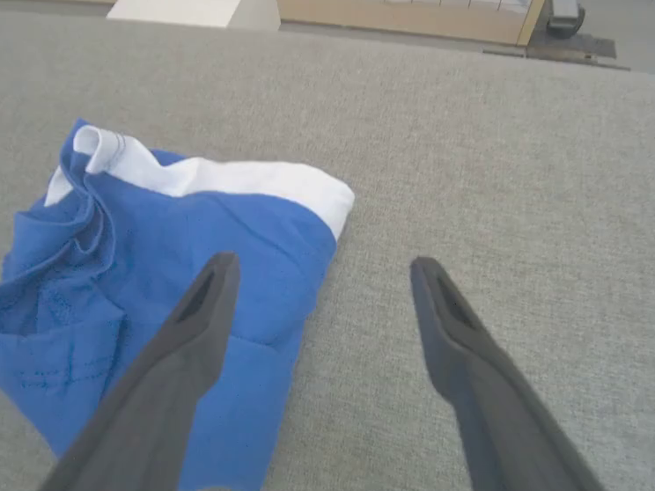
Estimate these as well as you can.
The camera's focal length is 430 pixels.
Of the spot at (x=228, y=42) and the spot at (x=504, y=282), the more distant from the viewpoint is the spot at (x=228, y=42).
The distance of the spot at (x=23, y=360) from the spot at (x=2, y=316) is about 1.1 in.
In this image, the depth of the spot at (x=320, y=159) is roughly 10.1 in.
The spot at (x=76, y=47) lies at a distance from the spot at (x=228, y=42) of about 5.0 in.
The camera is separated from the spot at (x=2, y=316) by 6.3 in.
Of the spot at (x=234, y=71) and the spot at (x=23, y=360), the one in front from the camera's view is the spot at (x=23, y=360).
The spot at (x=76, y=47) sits 13.0 in from the camera.
